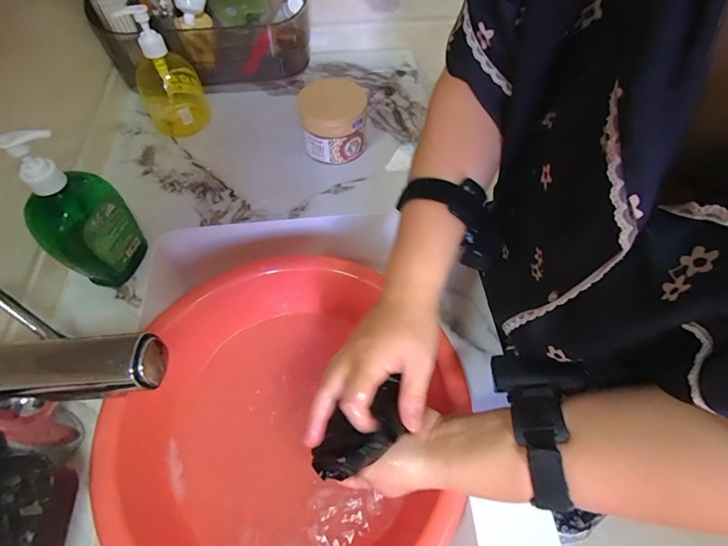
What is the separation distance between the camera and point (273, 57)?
62.8 cm

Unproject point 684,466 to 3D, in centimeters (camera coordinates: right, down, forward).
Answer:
(19.6, 11.8, 24.5)

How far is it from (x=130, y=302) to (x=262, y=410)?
198mm

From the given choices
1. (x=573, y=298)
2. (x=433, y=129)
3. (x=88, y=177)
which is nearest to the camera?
(x=573, y=298)

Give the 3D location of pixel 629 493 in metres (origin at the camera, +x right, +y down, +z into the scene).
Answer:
(0.170, 0.141, 0.256)

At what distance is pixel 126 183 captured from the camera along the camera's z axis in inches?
22.44

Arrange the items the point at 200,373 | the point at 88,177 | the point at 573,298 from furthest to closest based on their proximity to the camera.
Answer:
1. the point at 200,373
2. the point at 88,177
3. the point at 573,298

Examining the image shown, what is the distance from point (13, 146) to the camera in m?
0.340

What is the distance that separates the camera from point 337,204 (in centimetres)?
55.0

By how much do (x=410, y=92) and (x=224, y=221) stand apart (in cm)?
38.6

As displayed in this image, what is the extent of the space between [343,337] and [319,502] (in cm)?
18.5

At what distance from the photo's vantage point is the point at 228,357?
1.638ft

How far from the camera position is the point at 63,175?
38.4 centimetres

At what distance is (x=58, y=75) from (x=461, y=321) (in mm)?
623

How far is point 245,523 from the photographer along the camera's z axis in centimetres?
40.6

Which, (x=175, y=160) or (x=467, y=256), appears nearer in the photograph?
(x=467, y=256)

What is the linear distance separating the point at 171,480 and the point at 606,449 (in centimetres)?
41.3

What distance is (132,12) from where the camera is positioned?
499 mm

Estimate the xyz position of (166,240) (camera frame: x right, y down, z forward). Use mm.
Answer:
(-257, -42, 521)

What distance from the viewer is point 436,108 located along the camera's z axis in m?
0.357

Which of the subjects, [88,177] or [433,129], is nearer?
[433,129]

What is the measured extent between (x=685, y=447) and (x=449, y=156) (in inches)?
10.78

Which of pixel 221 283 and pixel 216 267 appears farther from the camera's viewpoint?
pixel 216 267
